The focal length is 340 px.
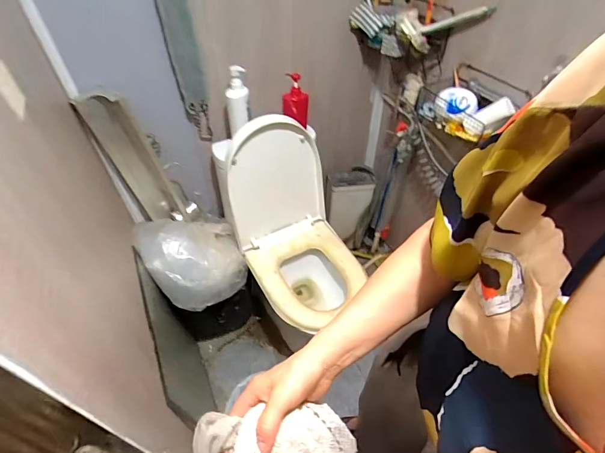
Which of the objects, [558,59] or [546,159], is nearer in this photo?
[546,159]

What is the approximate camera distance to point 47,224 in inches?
18.85

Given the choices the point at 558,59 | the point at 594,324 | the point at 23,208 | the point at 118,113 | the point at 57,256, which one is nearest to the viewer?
the point at 594,324

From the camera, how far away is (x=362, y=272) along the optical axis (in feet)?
3.87

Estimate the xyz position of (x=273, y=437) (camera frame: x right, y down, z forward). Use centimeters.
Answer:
(-3.0, 22.1, 35.9)

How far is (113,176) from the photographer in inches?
44.87

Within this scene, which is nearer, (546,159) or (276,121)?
(546,159)

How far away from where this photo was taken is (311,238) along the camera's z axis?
1.31 metres

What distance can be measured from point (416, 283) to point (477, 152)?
0.17 m

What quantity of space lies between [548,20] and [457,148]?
40.5 cm

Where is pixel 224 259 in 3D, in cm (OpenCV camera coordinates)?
(-26.9, 11.4, 117.2)

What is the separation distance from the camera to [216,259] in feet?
3.76

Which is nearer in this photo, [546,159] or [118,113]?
[546,159]

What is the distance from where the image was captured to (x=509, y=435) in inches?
10.56

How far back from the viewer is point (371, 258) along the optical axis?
1768 mm

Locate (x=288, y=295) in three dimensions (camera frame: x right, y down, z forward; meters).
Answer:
(-0.048, 0.234, 1.153)

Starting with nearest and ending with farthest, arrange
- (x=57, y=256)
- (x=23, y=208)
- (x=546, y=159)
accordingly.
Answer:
(x=546, y=159) < (x=23, y=208) < (x=57, y=256)

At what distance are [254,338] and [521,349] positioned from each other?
136.6 cm

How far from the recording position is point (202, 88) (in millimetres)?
1086

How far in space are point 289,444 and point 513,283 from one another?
0.28 meters

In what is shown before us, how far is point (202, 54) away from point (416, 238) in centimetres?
87.4

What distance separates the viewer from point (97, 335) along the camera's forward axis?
1.615 ft

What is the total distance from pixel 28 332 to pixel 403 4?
1.28 meters
